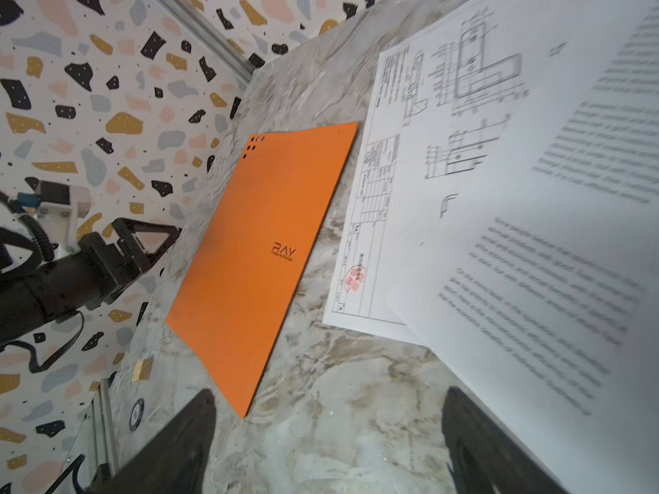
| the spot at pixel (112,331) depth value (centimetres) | 59.1 |
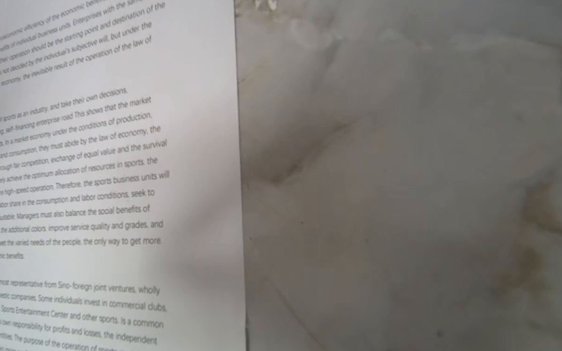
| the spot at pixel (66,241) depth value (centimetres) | 12.9 |
